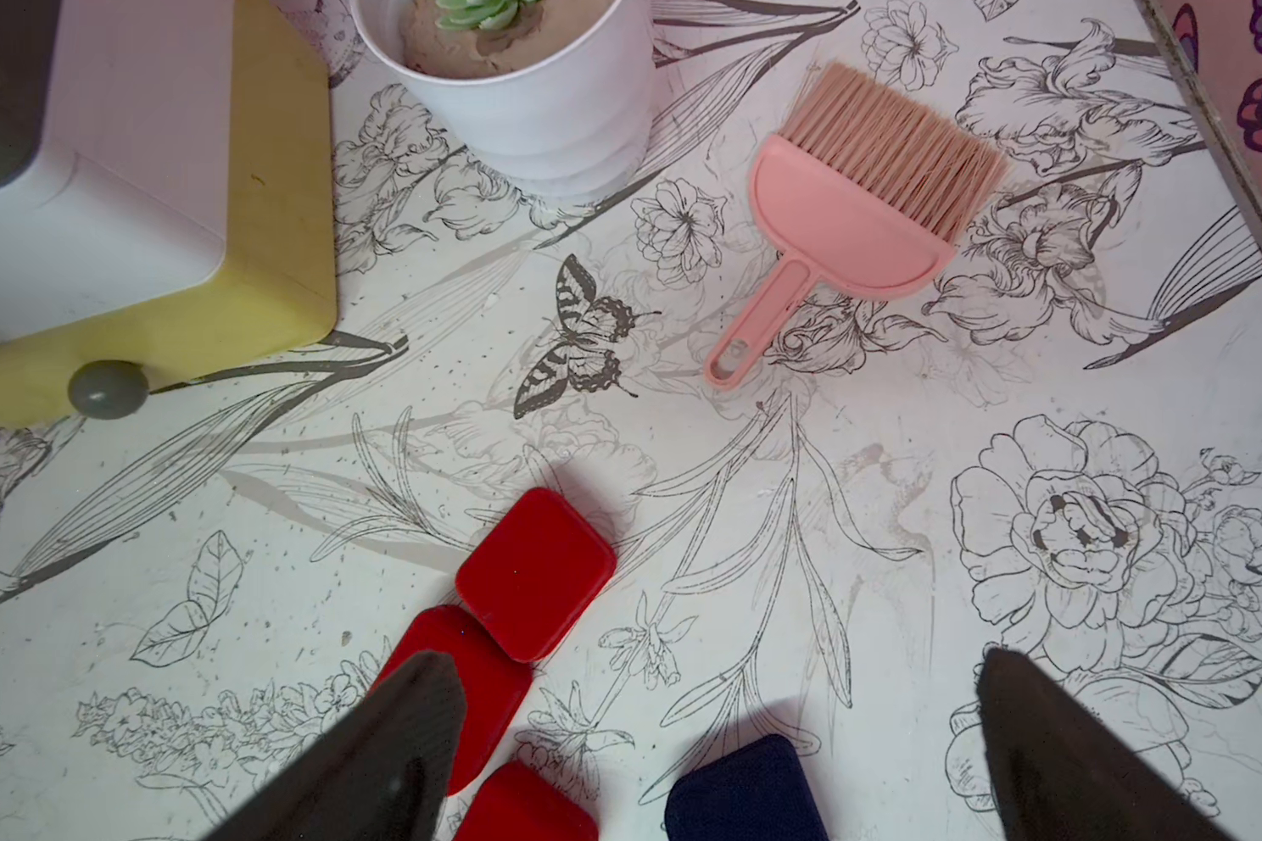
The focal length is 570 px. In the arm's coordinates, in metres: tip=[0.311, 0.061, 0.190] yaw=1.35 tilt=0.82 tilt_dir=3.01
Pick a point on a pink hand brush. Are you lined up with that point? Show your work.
Pink hand brush: pixel (868, 186)
Where the gripper would land if lowered straight down: (759, 623)
Gap right in the picture ≈ 0.066 m
Gap up in the picture ≈ 0.212 m
Picture right, in the arm's axes = (cos(yaw), sin(yaw)) = (cos(1.35), sin(1.35)) = (0.219, 0.976)
Picture up, in the arm's axes = (-sin(yaw), cos(yaw)) = (-0.976, 0.219)
Move = gap right * picture right + gap up * picture up = 0.066 * (0.219, 0.976) + 0.212 * (-0.976, 0.219) = (-0.192, 0.111) m
Target = tip + move = (0.311, 0.061) + (-0.192, 0.111) = (0.119, 0.172) m
Length of the move = sqrt((-0.192)^2 + 0.111^2) = 0.222 m
Lined up (within 0.02 m)? 0.222 >= 0.02, so no
